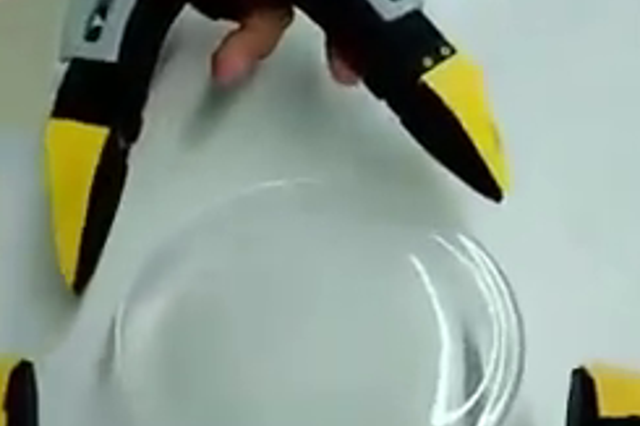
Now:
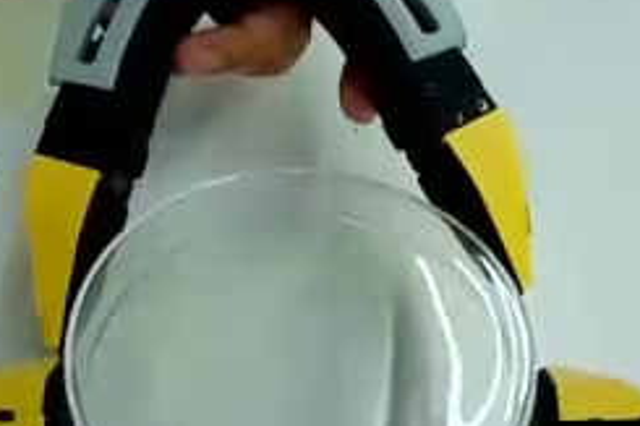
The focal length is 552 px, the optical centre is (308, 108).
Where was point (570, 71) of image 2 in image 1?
[579, 64]
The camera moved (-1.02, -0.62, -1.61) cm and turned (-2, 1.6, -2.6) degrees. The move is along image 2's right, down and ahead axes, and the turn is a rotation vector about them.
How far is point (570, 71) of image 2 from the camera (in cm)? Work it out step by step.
Match in image 1: (579, 64)
Lens distortion: too large to triangulate
Estimated depth ≈ 29.3 cm
